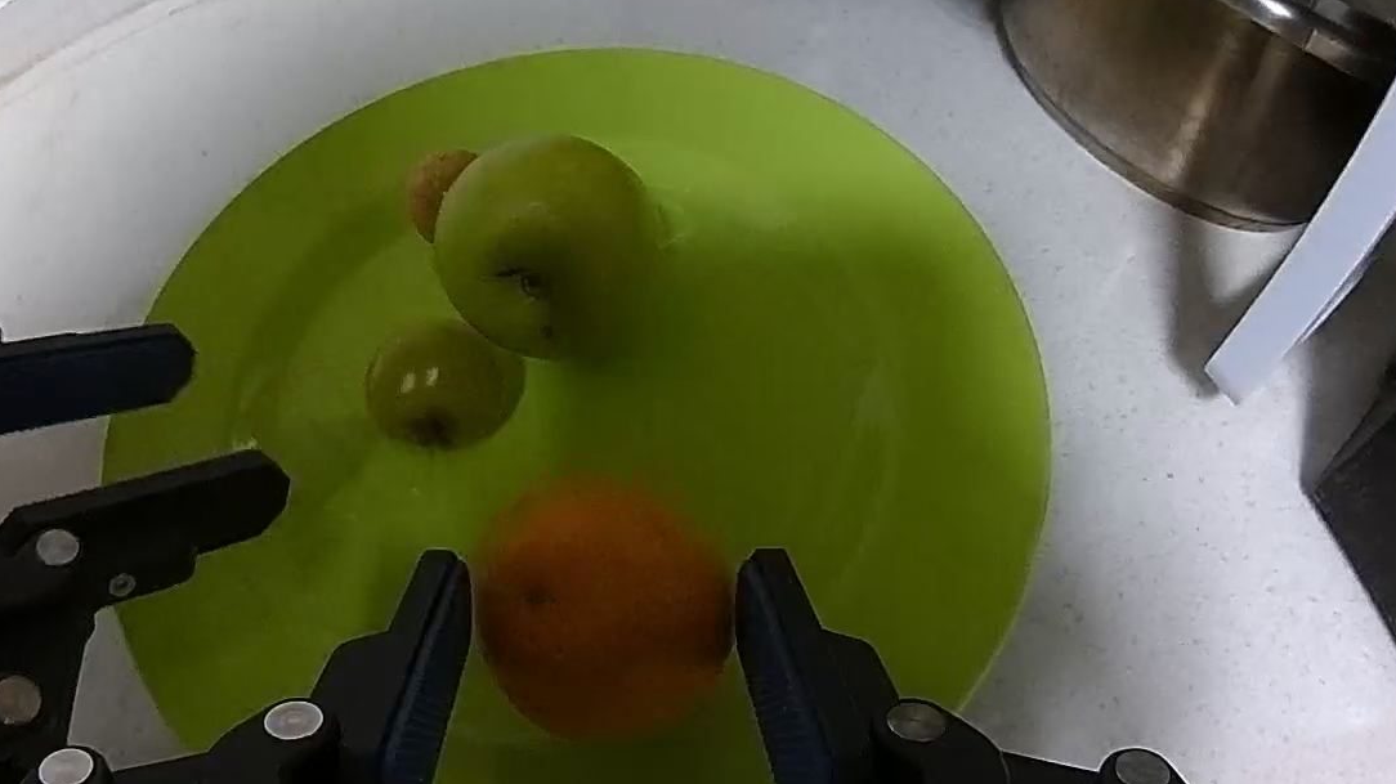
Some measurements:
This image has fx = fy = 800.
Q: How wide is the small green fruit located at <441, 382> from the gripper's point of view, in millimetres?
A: 32 millimetres
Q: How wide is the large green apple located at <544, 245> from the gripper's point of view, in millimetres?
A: 49 millimetres
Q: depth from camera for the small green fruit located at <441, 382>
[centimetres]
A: 16.9 centimetres
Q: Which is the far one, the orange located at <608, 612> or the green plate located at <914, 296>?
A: The green plate
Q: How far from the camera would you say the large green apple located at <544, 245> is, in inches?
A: 6.1 inches
